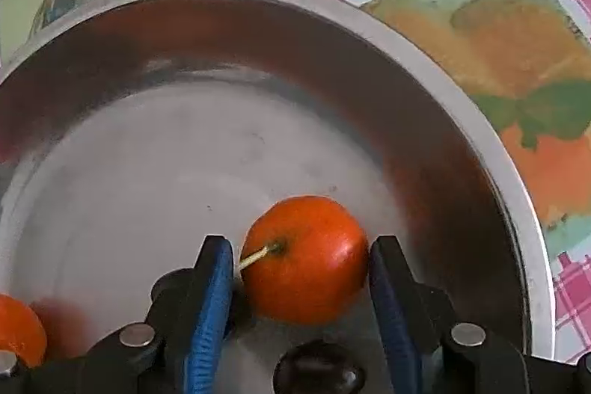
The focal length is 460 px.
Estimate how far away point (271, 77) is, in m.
0.155
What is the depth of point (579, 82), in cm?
14.0
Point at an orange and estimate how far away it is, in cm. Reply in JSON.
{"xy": [309, 274], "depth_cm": 10.4}
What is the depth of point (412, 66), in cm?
12.1
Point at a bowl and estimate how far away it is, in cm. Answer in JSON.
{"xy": [176, 105], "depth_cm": 16.4}
